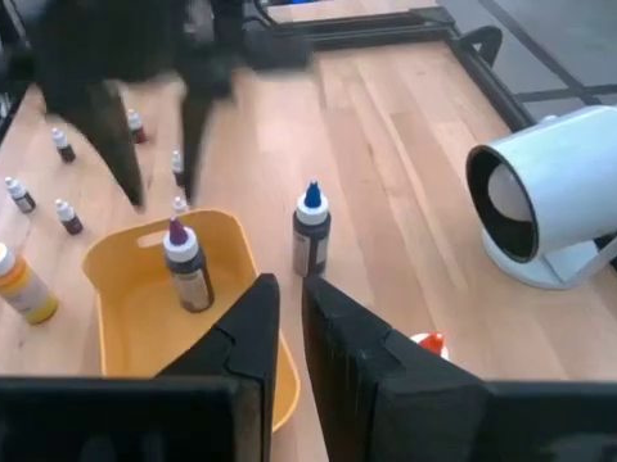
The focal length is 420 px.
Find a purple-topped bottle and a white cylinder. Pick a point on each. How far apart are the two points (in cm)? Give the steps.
Purple-topped bottle: pixel (184, 257), depth ≈ 34.5 cm
White cylinder: pixel (581, 161), depth ≈ 30.8 cm
Difference across the image ≈ 30.9 cm
Depth difference = 34.5 - 30.8 = 3.7 cm
Total distance = sqrt(difference across the image^2 + depth difference^2) = sqrt(30.9^2 + 3.7^2) = 31.1 cm
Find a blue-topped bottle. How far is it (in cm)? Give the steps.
Location: (310, 217)
Edges: (293, 229), (329, 229)
Size in the image = 329 - 293 = 36 px
Actual size ≈ 3.2 cm
Distance from the camera = focal length * actual size / size in the image = 420 * 3.2 / 36 = 37.3 cm
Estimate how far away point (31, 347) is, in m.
0.400
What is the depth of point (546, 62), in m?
2.217
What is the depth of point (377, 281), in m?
0.421
